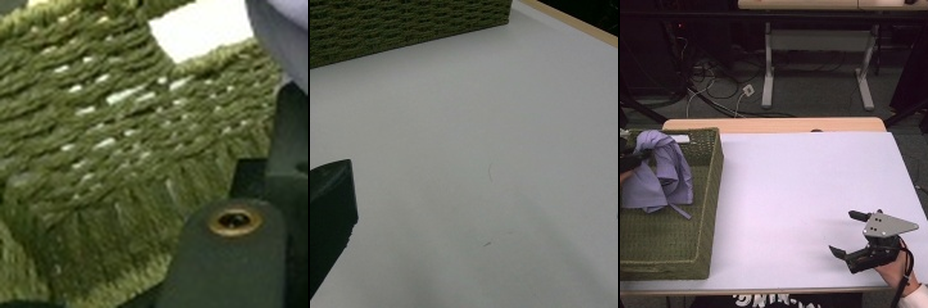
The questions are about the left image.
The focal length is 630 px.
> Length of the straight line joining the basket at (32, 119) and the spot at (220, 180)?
about 9.1 cm
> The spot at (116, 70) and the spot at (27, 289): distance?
about 8.8 cm
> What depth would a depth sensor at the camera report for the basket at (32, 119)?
about 25.3 cm
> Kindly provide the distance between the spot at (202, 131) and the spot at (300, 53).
about 20.0 cm
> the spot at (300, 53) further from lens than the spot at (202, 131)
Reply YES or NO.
NO
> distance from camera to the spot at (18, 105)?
about 24.5 cm
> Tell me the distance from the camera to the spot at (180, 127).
about 28.0 cm
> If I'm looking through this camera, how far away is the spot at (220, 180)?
about 29.9 cm
